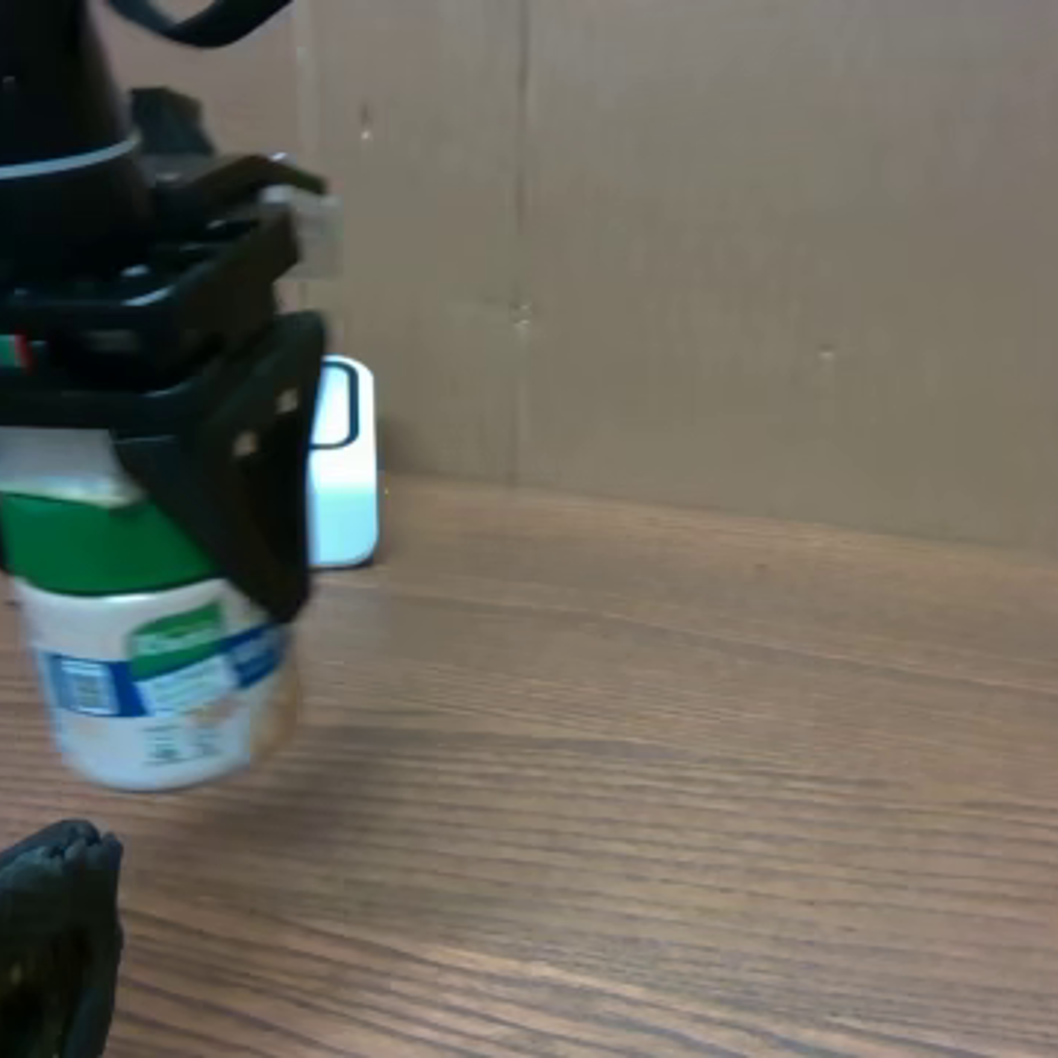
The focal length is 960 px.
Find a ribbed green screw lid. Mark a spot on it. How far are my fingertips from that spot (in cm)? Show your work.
Where the fingertips would meet: at (615, 875), depth ≈ 9.5 cm
Ribbed green screw lid: at (86, 548), depth ≈ 21.7 cm
Ahead = object depth - fingertip depth = 21.7 - 9.5 = 12.2 cm
Right of the fingertips ≈ -12.1 cm
Down from the fingertips ≈ -3.0 cm
Distance = √(ahead² + right² + down²) = √(12.2² + (-12.1)² + (-3.0)²) = 17.4 cm
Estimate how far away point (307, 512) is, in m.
0.254
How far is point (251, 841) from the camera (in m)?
0.346
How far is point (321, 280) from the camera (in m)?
0.628
